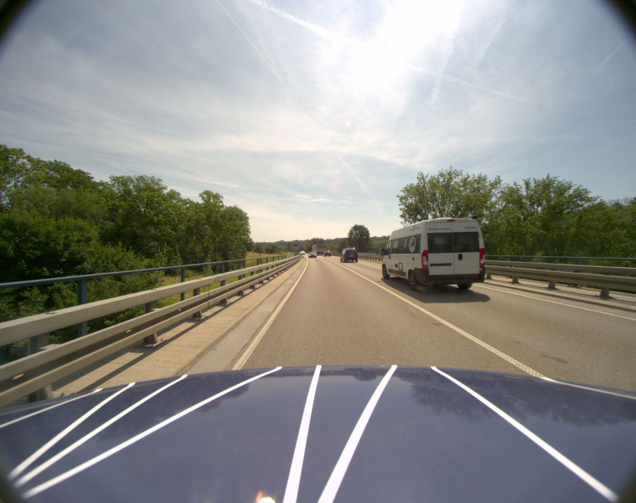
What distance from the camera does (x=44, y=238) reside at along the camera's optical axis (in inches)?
687

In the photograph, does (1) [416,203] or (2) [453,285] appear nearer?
(2) [453,285]

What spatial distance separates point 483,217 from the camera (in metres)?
5.72

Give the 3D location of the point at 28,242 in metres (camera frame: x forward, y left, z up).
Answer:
(18.18, 23.71, 0.97)

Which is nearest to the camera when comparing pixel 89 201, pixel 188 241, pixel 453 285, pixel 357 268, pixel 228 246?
pixel 453 285

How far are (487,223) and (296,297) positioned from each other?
20.4 feet

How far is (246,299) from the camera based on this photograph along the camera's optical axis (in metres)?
7.47

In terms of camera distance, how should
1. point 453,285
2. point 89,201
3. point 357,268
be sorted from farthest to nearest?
point 89,201
point 357,268
point 453,285

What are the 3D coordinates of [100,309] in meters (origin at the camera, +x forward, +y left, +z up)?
(15.88, 15.52, -3.91)

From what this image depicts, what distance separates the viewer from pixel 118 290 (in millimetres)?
16123

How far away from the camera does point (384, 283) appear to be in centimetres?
1098

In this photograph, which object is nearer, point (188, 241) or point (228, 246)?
point (188, 241)

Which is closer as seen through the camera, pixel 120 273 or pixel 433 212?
pixel 120 273

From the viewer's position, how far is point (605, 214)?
167 ft

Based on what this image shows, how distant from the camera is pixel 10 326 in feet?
51.1

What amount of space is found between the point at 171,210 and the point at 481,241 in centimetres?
5769

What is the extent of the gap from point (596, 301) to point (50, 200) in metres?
59.2

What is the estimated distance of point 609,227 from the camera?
60.4m

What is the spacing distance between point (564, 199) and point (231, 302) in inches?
2542

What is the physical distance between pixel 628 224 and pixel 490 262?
347 ft

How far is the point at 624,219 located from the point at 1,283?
114m

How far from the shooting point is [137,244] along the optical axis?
4952 centimetres

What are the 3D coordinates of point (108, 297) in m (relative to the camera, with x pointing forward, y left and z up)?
(16.25, 15.32, -3.17)
